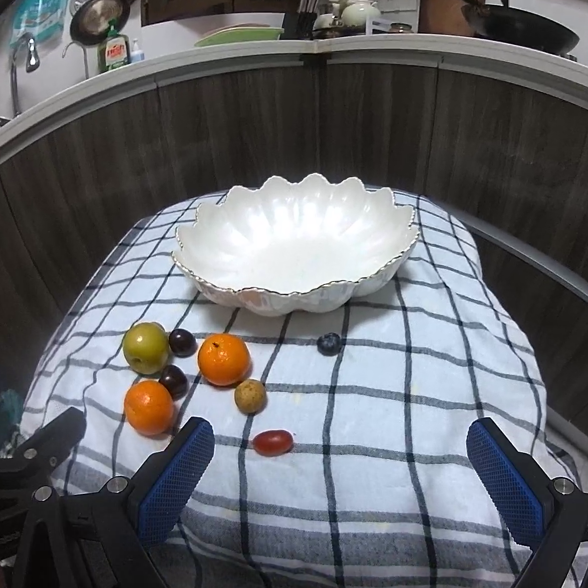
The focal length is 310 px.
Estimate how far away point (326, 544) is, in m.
0.165
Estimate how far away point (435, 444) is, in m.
0.213
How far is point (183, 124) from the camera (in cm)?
51.9
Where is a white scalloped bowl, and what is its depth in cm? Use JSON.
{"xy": [281, 247], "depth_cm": 40.3}
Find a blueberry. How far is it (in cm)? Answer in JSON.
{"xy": [329, 344], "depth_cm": 27.4}
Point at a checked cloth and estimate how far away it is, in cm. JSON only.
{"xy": [373, 528], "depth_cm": 17.3}
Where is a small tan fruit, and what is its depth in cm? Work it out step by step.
Pixel: (251, 394)
Edges: (243, 381), (258, 411)
Span in the image = √((258 - 243)² + (411 - 381)²) = 34 px
Actual span ≈ 2.6 cm
Depth = focal length × actual span / span in the image = 310 × 2.6 / 34 = 23.7 cm
